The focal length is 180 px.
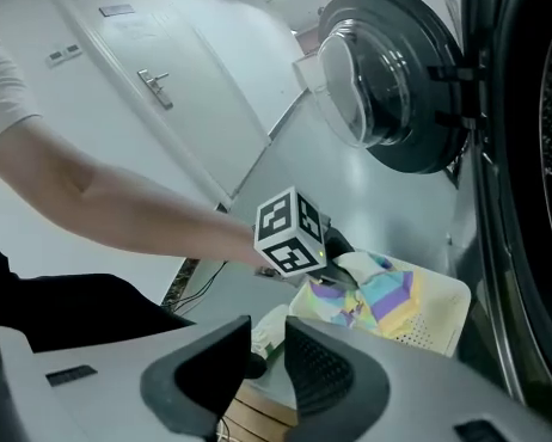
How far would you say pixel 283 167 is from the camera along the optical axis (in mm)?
1396

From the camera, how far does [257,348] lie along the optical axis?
1.516 ft

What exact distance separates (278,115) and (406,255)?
243.0 cm

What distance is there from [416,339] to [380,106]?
53.6 cm

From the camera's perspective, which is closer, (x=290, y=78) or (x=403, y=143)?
(x=403, y=143)

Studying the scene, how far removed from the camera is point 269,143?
6.512 ft

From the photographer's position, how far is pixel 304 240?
0.611 feet

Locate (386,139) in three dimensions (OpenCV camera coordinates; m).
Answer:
(0.263, -0.197, 0.374)

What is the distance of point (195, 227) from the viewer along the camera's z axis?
0.721 feet

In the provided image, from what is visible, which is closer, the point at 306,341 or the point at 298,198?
the point at 306,341

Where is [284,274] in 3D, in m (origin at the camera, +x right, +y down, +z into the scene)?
(0.012, 0.071, 0.232)

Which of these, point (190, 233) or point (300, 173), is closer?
point (190, 233)

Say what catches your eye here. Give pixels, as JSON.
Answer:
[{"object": "basket", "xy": [445, 309]}]

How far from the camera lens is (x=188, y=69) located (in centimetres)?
112.8

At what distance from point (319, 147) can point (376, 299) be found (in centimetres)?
134.0

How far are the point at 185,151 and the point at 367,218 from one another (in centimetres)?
115.9

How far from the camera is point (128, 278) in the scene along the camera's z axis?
2.341 ft

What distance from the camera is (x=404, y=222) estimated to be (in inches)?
23.36
